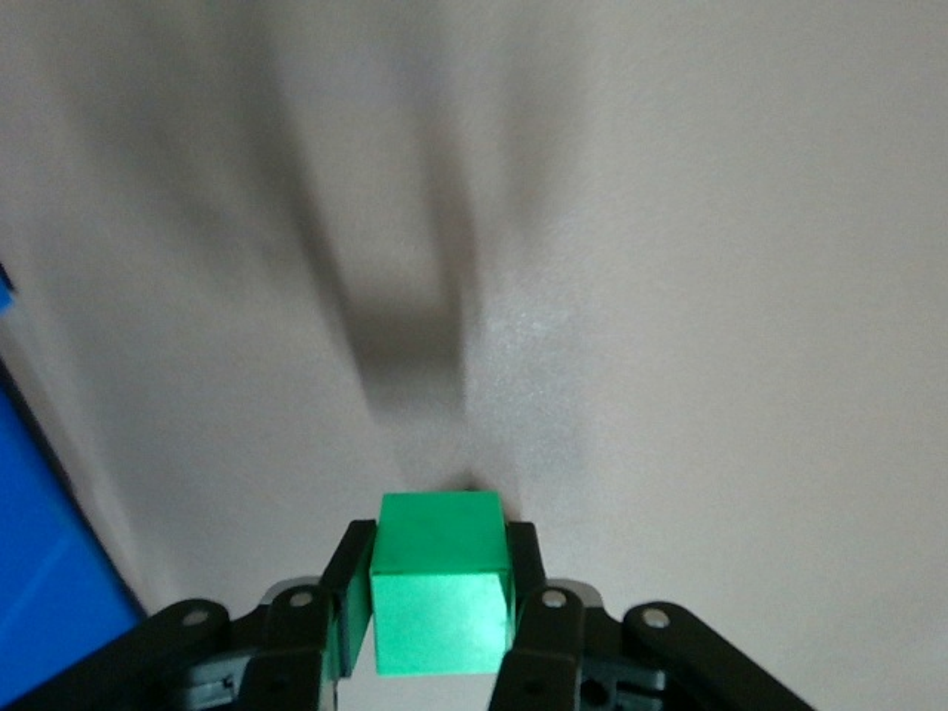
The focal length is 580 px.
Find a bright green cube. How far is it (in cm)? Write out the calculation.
Position in the image: (442, 578)
Endpoints: (439, 494), (444, 673)
Apparent size = sqrt((444 - 439)^2 + (673 - 494)^2) = 179 px
Actual size: about 4.4 cm
Depth = focal length * actual size / apparent size = 580 * 4.4 / 179 = 14.3 cm
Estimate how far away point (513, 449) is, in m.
0.22
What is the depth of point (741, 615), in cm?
28.2
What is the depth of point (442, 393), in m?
0.20
